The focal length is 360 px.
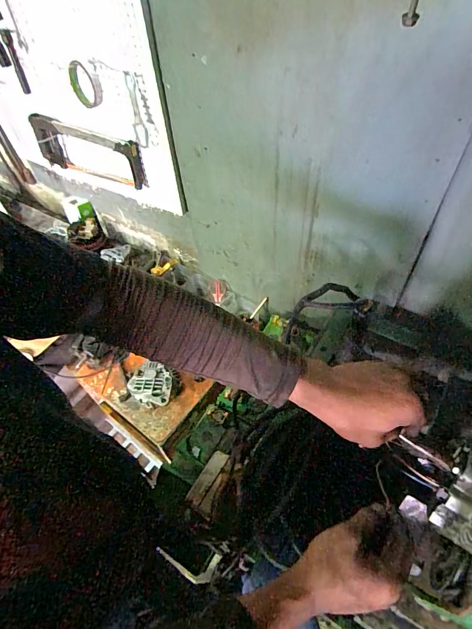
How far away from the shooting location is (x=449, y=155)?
54.5cm

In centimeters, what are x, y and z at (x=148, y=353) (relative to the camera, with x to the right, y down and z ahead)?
(-9.1, 4.1, 37.5)

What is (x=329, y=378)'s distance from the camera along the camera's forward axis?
365mm

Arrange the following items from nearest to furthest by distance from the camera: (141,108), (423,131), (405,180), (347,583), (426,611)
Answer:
1. (347,583)
2. (426,611)
3. (423,131)
4. (405,180)
5. (141,108)

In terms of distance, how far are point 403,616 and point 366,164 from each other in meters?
0.659

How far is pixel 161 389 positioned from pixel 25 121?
3.083 feet

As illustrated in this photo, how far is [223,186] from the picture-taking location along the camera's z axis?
0.854m

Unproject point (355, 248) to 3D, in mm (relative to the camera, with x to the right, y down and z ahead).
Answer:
(248, -137, 744)

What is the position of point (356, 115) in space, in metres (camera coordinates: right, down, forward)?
(0.193, -0.321, 0.578)

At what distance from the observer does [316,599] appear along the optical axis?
331mm

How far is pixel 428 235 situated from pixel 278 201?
30.9 centimetres

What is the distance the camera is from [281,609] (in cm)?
33.1

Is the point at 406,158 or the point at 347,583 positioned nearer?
the point at 347,583

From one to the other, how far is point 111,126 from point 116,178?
0.575ft

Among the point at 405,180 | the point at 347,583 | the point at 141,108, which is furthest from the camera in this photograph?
the point at 141,108

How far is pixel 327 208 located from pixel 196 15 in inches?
16.05

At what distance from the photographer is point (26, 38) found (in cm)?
83.3

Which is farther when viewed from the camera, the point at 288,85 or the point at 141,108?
the point at 141,108

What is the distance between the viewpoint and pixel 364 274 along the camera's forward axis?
0.785 meters

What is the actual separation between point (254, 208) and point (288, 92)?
266 mm

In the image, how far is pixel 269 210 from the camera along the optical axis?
82.0cm

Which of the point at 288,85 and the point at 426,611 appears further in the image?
the point at 288,85

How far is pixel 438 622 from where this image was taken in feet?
1.437
